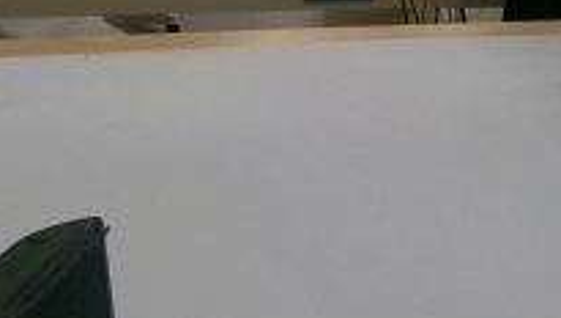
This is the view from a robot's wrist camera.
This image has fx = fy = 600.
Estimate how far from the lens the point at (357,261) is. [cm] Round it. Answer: roughly 24 cm
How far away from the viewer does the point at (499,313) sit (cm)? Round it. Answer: roughly 21 cm
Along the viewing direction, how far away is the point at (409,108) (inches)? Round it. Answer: roughly 15 in
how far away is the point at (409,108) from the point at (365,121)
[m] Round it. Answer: roughly 0.04 m
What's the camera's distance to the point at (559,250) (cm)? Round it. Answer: roughly 25 cm
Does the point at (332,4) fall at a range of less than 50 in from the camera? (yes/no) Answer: no
